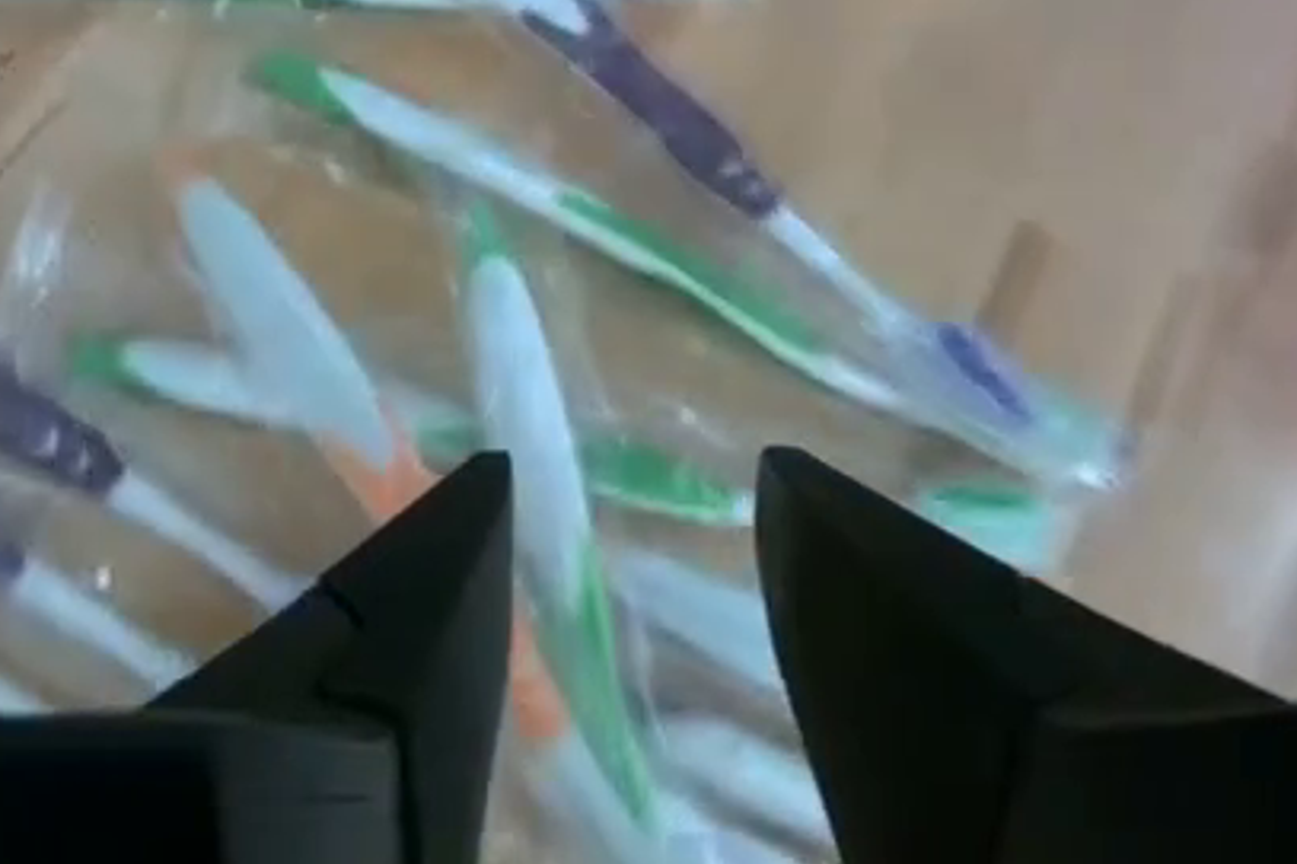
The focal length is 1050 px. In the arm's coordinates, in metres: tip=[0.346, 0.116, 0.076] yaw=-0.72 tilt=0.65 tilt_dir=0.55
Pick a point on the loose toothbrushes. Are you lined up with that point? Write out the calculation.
Loose toothbrushes: pixel (501, 400)
Going straight down, the gripper lands at: (531, 546)
Offset right in the image ≈ -0.005 m
Offset up in the image ≈ 0.025 m
Image right, in the arm's axes = (cos(yaw), sin(yaw)) = (cos(-0.72), sin(-0.72)) = (0.752, -0.659)
Image up, in the arm's axes = (-sin(yaw), cos(yaw)) = (0.659, 0.752)
Move = offset right × image right + offset up × image up = -0.005 × (0.752, -0.659) + 0.025 × (0.659, 0.752) = (0.013, 0.022) m
Goal = tip + move = (0.346, 0.116) + (0.013, 0.022) = (0.359, 0.138) m
Distance to move = √(0.013² + 0.022²) = 0.026 m
Lined up (within 0.02 m)? 0.026 ≥ 0.02, so no
